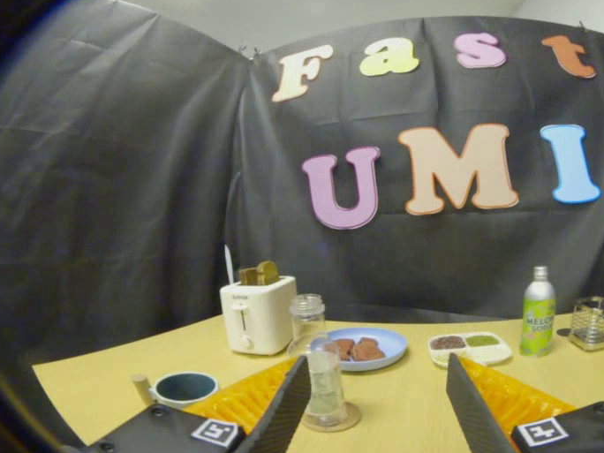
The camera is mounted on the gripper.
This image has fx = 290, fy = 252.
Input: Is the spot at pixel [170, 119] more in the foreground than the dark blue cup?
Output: no
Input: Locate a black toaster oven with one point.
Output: I don't see the black toaster oven anywhere in the frame.
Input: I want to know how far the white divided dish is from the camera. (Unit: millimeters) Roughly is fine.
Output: 425 millimeters
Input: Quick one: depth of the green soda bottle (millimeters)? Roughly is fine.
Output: 335 millimeters
